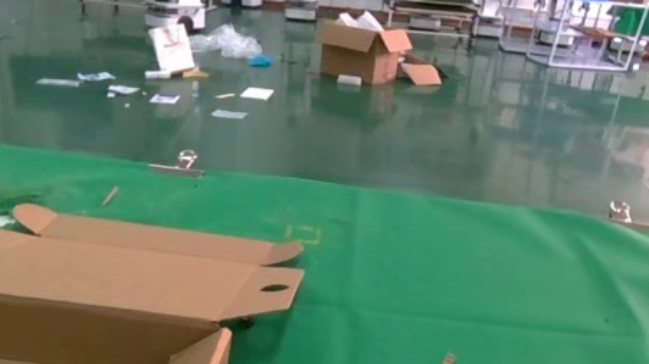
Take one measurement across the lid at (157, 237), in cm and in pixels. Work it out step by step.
Physical size: about 28.9 cm
Edges: (15, 217), (294, 257)
Size in the image = sqrt((294 - 15)^2 + (257 - 217)^2) = 282 px
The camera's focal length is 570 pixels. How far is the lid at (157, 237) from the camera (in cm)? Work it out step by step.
Depth = focal length * physical size / size in the image = 570 * 28.9 / 282 = 58.4 cm
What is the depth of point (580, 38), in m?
5.542
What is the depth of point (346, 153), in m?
3.024
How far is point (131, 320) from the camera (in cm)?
39.2
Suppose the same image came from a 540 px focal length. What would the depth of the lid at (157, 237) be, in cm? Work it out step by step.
Depth = focal length * physical size / size in the image = 540 * 28.9 / 282 = 55.3 cm
